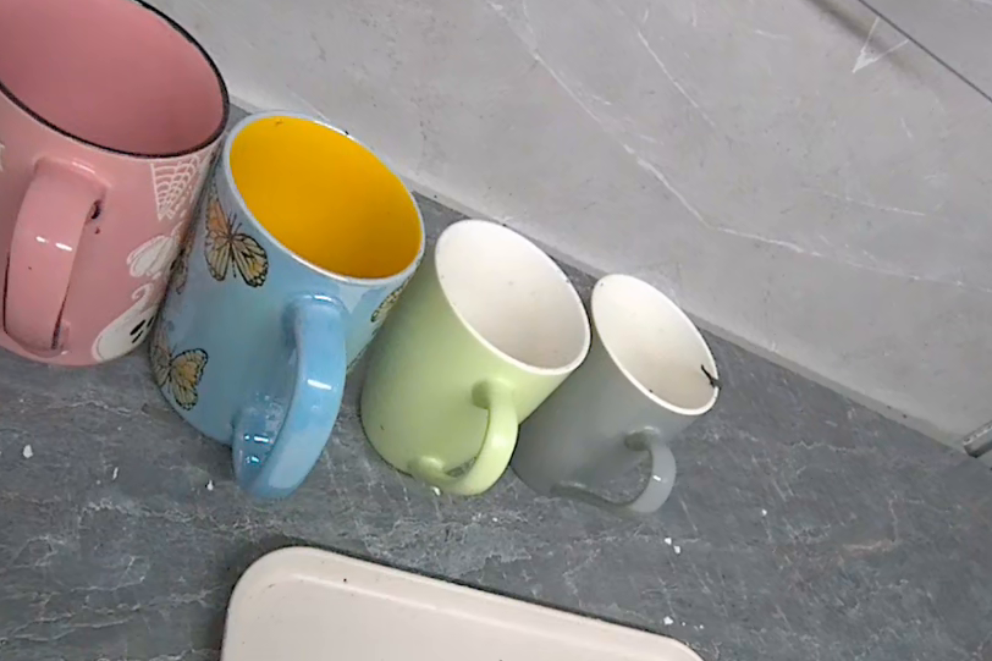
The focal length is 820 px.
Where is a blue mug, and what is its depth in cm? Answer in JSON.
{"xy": [282, 304], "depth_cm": 30.1}
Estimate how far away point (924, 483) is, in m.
0.721
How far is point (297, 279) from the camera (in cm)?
29.3
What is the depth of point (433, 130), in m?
0.565
